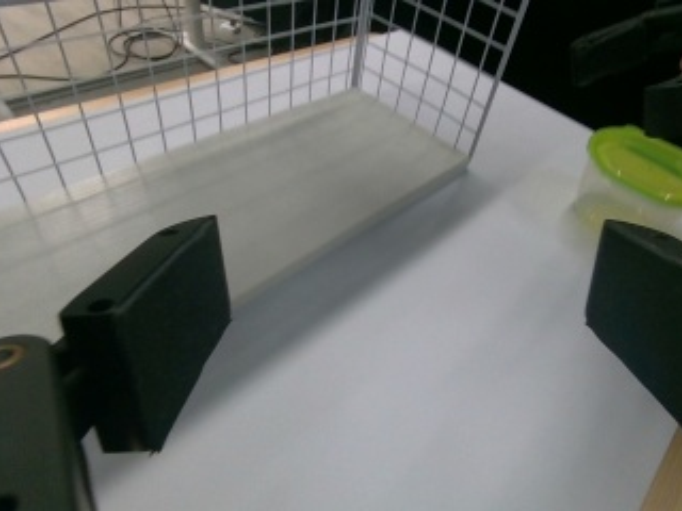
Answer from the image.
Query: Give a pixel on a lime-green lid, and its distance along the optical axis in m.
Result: (648, 169), 0.36 meters
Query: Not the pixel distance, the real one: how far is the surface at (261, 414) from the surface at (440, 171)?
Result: About 0.25 meters.
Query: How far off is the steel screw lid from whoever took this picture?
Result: This photo doesn't show any steel screw lid.
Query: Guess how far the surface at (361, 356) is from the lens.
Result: About 0.28 meters.
